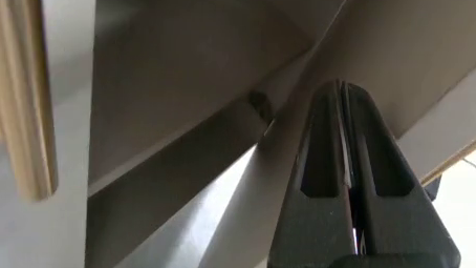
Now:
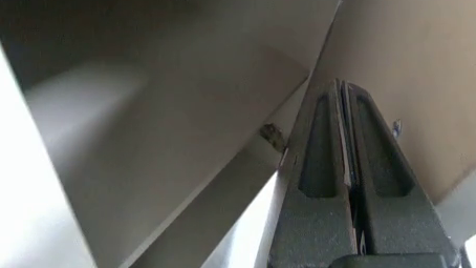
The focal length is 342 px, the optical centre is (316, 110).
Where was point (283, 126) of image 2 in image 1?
[275, 98]
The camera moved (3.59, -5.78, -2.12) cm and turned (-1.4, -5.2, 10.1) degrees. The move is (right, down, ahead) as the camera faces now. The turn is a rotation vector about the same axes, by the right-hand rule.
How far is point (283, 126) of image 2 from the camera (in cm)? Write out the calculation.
Same point in image 1: (275, 98)
Lens distortion: small
Corrected for the turn = (275, 98) rotated by (1.4, 5.2, -10.1) degrees = (304, 94)
Disparity in y = 94 − 126 = -32 px
Pixels from centre = 94 − 110 = -16 px
Depth = (focal length × move down − pixels from centre × move ahead) / disparity = (342 × (-5.78) − (-16) × (-2.12)) / (-32) = (-1976.76 − 33.92) / (-32) = -2010.68 / (-32) = 62.8 cm
